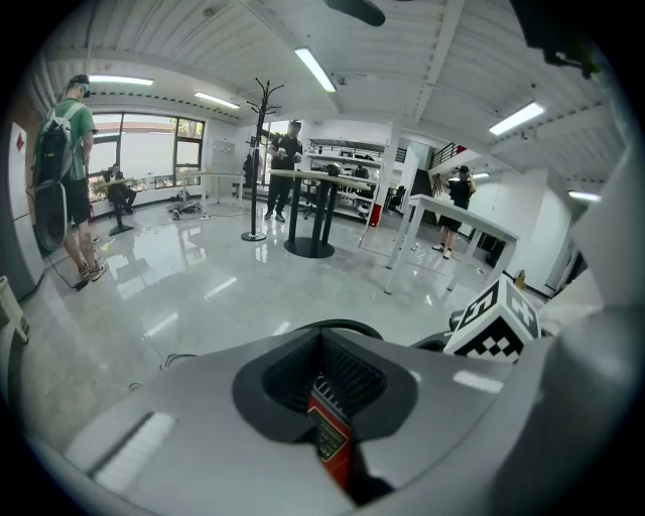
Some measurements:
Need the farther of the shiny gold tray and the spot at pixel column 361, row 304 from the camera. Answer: Not in the image.
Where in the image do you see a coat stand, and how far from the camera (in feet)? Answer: column 256, row 150, 4.1 ft
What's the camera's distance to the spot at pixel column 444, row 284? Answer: 4.6 ft.
